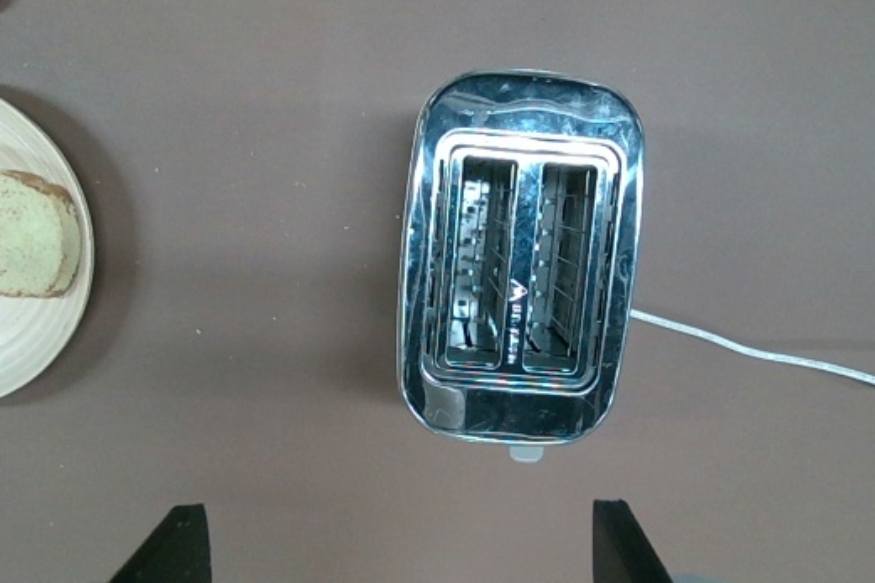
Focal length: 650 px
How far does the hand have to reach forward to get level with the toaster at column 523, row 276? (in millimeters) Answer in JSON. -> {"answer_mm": 268}
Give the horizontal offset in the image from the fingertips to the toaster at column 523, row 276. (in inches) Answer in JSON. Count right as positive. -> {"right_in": 2.6}
